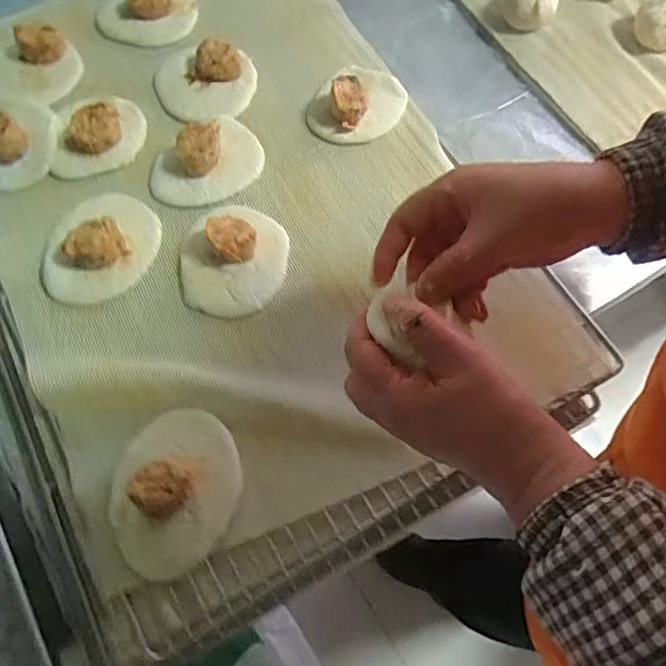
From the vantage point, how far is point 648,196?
0.904 feet

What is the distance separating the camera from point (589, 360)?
428 mm

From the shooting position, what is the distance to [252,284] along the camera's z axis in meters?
0.434

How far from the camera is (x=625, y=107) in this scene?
53.9cm

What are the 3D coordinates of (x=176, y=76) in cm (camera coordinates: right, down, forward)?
(-14.8, -24.1, 51.3)

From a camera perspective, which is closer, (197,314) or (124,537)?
(124,537)

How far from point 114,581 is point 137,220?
0.279 meters

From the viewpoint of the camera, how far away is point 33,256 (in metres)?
0.461

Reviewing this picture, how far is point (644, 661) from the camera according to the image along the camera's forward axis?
0.203 m

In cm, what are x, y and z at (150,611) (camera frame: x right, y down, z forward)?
(-11.9, 18.2, 35.5)

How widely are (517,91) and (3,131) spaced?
0.485 m

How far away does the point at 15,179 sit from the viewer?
1.575 feet

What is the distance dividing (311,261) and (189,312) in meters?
0.106

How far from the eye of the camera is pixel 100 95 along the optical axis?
51.1 centimetres

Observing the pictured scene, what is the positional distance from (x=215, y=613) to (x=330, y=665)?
0.798 meters

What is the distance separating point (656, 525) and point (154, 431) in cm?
31.1

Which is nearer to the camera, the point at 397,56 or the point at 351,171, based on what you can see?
the point at 351,171

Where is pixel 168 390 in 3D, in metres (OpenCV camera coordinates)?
(-0.122, 0.042, 0.402)

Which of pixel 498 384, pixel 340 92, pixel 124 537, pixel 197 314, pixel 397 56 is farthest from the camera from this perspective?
pixel 397 56

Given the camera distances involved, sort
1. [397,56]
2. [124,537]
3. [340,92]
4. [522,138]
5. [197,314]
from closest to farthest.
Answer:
[124,537], [197,314], [340,92], [522,138], [397,56]

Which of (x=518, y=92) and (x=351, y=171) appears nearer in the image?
(x=351, y=171)

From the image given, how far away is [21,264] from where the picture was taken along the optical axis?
18.10 inches

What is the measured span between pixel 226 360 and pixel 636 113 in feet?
1.524
